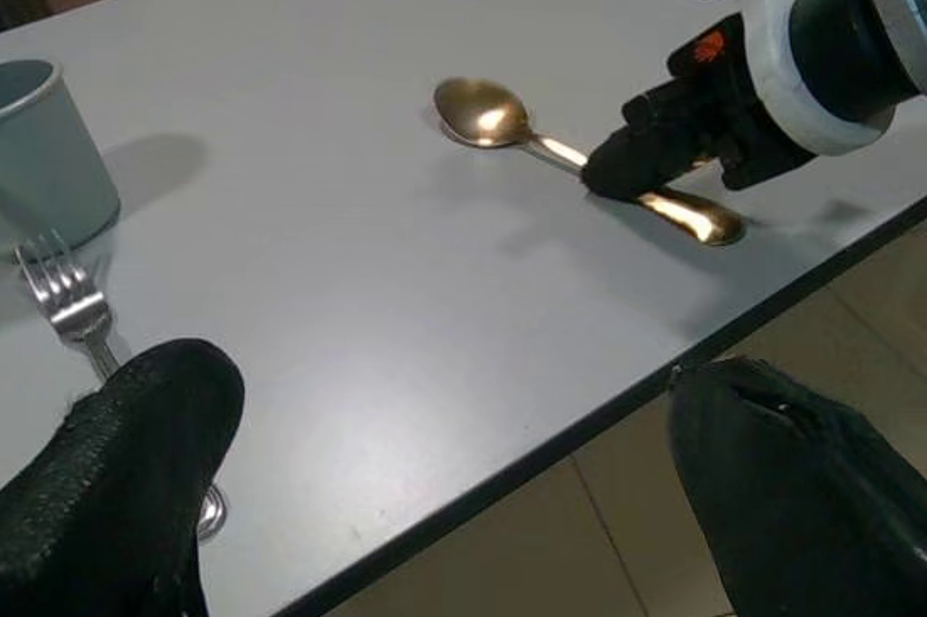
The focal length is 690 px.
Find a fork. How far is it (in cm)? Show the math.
Pixel: (63, 289)
Edges: (50, 321), (96, 288)
Span in pixels = sqrt((96 - 50)^2 + (321 - 288)^2) = 57 px
True span: about 2.5 cm
Depth = focal length * true span / span in pixels = 690 * 2.5 / 57 = 30.3 cm
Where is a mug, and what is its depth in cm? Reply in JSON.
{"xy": [0, 140], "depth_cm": 30.7}
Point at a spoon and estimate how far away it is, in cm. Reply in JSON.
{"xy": [482, 115], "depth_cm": 37.5}
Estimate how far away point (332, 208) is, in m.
0.350
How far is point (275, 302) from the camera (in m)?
0.306
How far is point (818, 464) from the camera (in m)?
0.068
